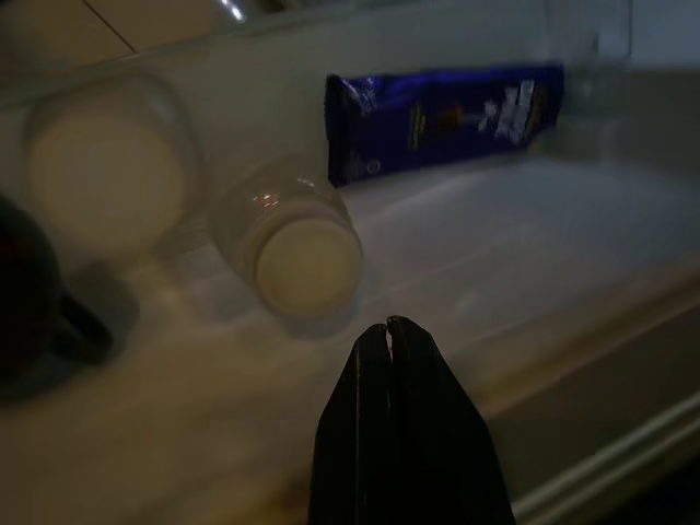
Depth to point (407, 330), please.
~9.1 centimeters
For the log: distance between point (462, 403) and point (365, 374)?
~1.8 centimeters
Can you tell how far point (365, 374) is from the camera?
~8.2 centimeters
In this picture, how far from the camera is point (462, 403)?
~7.5 centimeters
Say the depth of point (448, 395).
~7.6 centimeters
